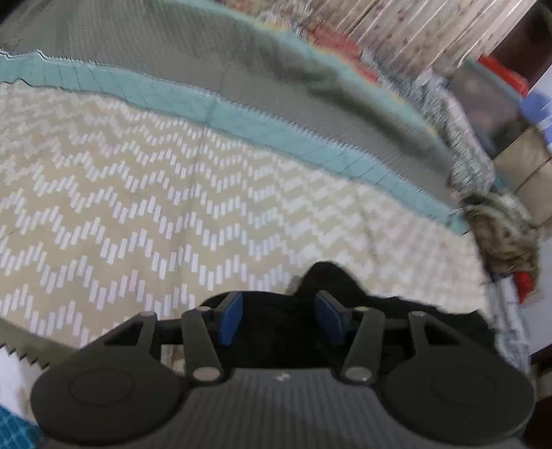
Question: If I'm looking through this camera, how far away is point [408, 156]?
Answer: 619 millimetres.

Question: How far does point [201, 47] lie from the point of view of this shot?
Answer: 381 millimetres.

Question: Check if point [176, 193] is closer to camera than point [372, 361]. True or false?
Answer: False.

